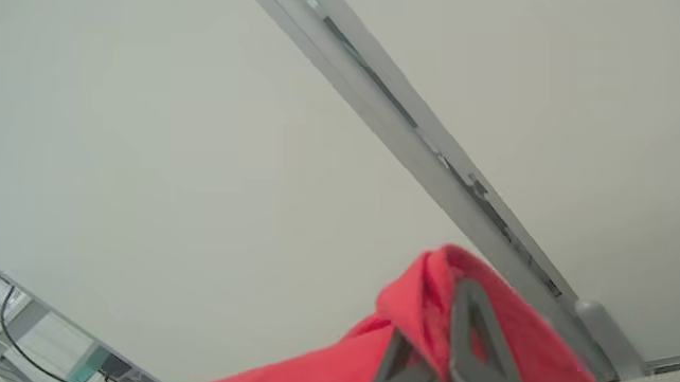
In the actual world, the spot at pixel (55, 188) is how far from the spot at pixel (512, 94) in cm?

The actual distance between the spot at pixel (55, 188) and the spot at pixel (512, 94) is close to 79.8cm.

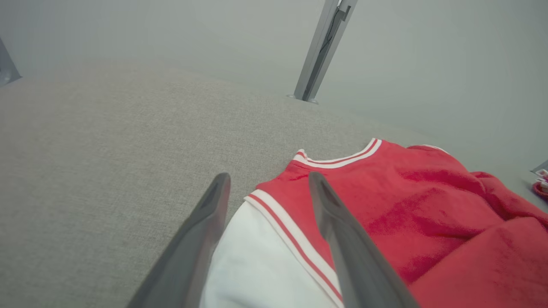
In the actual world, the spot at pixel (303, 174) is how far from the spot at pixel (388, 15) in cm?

The actual distance between the spot at pixel (303, 174) and the spot at pixel (388, 15) is close to 54.5cm.

